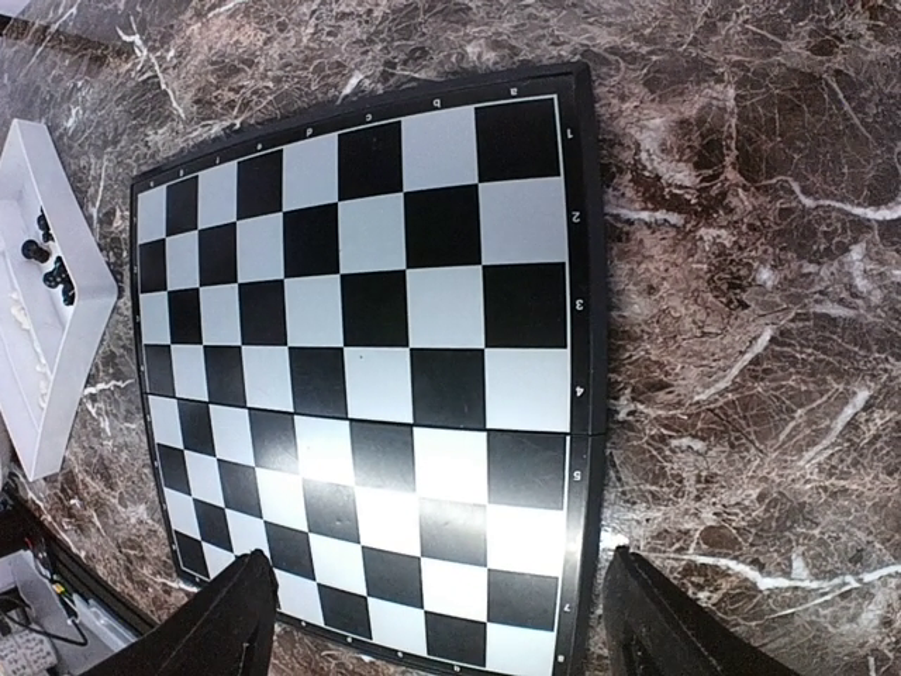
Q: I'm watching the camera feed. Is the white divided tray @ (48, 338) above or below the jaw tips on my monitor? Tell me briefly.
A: The white divided tray @ (48, 338) appears above the jaw tips in the 2D image.
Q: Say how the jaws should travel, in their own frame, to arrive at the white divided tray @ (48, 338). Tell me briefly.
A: You'd move 33.4 cm left, 5.0 cm down and 22.6 cm forward.
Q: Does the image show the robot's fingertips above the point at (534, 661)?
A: Yes.
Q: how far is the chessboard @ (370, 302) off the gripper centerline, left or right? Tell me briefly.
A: Approximately 2.9 cm left.
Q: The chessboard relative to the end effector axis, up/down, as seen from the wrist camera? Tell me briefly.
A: It's 1.5 cm up.
